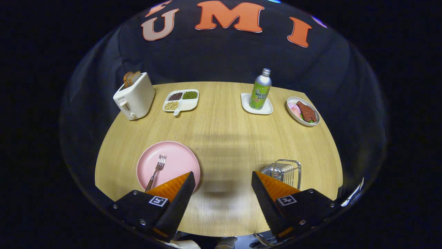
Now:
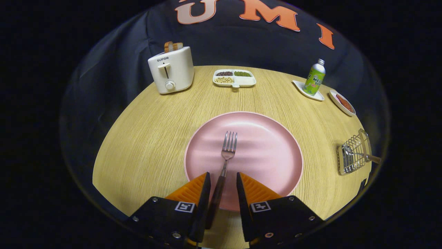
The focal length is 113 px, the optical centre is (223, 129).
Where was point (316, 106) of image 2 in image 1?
[255, 123]
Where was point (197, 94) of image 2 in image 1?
[151, 120]
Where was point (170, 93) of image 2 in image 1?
[134, 120]
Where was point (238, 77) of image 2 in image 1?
[184, 100]
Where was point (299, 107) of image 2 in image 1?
[231, 127]
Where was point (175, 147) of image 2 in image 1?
[136, 163]
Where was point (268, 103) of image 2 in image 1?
[198, 127]
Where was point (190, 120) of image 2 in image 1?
[144, 144]
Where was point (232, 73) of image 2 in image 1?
[182, 95]
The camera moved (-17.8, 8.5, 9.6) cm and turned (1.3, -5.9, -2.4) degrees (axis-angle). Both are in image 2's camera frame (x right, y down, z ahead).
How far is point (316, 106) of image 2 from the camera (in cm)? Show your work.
In image 1: (255, 123)
Lens distortion: too large to triangulate
Depth by eye ≈ 30.5 cm
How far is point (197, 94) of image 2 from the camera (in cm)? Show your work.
In image 1: (151, 120)
Lens distortion: too large to triangulate
Depth by eye ≈ 34.4 cm
